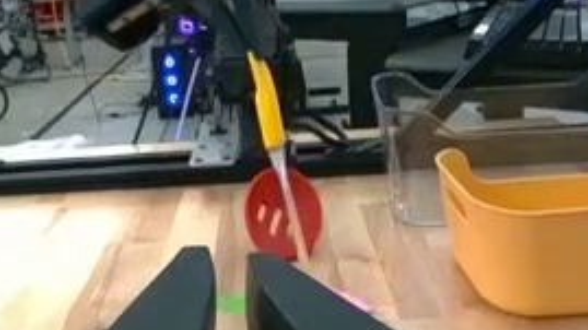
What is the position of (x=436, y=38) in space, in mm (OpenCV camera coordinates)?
(212, -197, 1151)

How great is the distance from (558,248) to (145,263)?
1.079 feet

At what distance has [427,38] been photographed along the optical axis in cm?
115.0

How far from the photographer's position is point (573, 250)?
1.555 ft

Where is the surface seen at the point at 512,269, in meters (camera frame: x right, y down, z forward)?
(0.135, 0.067, 0.482)

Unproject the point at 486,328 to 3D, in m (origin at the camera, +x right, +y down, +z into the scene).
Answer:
(0.124, 0.109, 0.503)

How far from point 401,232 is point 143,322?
0.588 meters

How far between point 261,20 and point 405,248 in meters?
0.261

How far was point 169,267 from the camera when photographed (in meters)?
0.095

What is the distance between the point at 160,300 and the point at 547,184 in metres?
0.559

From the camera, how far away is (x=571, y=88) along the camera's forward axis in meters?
0.714

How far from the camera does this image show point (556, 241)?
1.544ft

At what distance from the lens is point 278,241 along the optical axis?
0.611 metres

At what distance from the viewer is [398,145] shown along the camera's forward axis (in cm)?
64.9

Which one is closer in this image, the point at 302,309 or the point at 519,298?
the point at 302,309

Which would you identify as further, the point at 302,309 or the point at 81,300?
the point at 81,300

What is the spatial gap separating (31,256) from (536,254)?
431 millimetres

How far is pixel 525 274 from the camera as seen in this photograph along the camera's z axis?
481 millimetres

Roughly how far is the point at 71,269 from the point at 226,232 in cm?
15.0

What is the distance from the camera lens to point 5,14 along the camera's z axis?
455.8 centimetres
